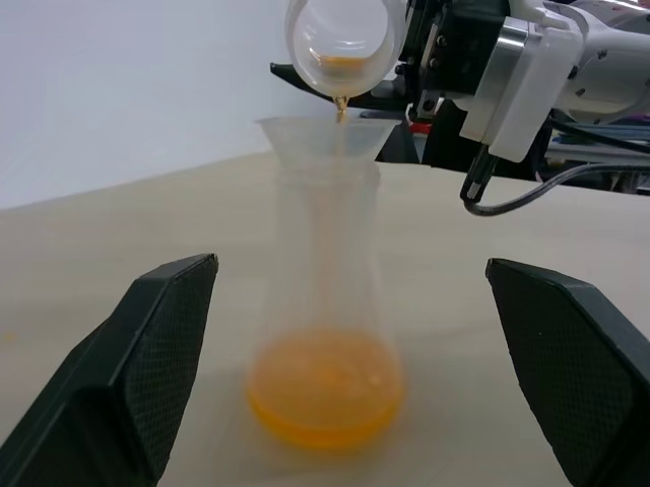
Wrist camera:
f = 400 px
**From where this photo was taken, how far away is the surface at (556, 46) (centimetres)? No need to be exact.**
15 cm

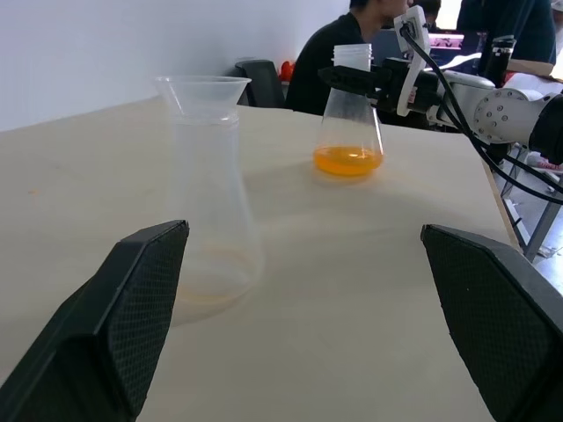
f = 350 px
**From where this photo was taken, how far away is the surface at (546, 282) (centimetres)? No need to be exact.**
7 cm

